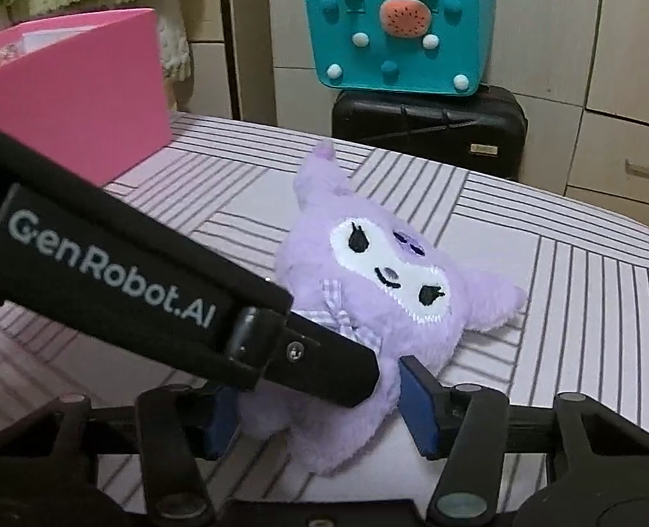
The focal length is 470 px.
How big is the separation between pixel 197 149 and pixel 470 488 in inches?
13.09

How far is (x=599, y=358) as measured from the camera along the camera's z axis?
18.6 centimetres

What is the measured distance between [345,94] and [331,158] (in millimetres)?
695

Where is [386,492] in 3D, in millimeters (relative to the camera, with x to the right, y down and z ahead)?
(21, 76, 144)

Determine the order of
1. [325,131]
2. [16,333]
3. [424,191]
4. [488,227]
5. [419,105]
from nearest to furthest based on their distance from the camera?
[16,333] → [488,227] → [424,191] → [419,105] → [325,131]

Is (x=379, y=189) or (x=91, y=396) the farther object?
(x=379, y=189)

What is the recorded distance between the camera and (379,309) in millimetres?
150

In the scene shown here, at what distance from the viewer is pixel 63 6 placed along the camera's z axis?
0.781 m

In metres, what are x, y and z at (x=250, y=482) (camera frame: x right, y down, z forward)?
(-0.025, 0.074, 0.148)

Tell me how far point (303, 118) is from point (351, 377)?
3.435ft

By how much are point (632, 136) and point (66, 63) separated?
102.6 centimetres

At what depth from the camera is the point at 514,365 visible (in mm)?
186

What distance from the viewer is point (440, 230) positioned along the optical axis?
26.3cm

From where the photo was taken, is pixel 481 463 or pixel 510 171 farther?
pixel 510 171

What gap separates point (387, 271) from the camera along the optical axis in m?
0.158

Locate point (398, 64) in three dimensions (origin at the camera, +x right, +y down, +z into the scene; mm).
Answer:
(127, -341, 762)

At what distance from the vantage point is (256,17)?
1098mm

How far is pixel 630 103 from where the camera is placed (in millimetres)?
803

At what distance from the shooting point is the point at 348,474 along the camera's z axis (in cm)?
15.0

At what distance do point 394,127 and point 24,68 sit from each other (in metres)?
0.660

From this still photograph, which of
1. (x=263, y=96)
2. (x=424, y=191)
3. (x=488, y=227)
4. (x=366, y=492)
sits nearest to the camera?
(x=366, y=492)

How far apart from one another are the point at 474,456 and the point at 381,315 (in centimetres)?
8.1
